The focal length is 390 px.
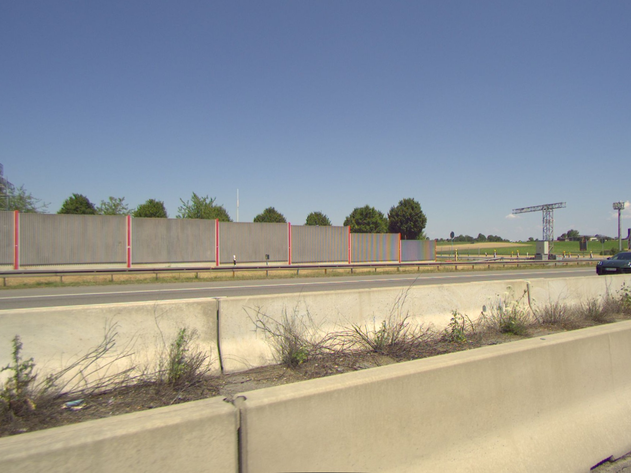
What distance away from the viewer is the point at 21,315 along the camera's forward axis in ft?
27.7

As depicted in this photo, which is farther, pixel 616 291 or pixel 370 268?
pixel 370 268

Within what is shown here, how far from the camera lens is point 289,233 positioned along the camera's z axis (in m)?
32.5

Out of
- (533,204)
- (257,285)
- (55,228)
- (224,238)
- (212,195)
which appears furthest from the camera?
(212,195)

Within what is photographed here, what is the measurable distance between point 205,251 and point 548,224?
3850cm

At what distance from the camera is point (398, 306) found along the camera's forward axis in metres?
5.80

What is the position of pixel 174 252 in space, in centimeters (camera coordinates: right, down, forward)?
(-1003, 114, 2802)

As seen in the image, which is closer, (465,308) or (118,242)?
(465,308)

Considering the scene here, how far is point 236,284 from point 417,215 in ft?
189

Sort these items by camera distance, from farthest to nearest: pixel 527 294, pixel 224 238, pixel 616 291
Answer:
pixel 224 238
pixel 616 291
pixel 527 294

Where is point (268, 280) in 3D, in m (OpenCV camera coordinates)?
(-2.21, 1.99, 18.28)

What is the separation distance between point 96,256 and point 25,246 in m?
3.74

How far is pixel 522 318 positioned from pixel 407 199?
6592 centimetres

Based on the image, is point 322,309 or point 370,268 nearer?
point 322,309

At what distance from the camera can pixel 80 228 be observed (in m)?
25.2

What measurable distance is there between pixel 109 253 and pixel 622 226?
185 ft

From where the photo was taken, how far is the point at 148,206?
7266 cm

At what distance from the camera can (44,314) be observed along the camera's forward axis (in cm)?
863

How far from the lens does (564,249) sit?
56.0 meters

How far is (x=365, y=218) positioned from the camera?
56136 millimetres

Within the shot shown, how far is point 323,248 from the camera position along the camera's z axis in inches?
1342

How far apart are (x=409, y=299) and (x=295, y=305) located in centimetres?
198

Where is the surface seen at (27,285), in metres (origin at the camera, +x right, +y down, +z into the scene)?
(-12.23, 1.99, 16.83)
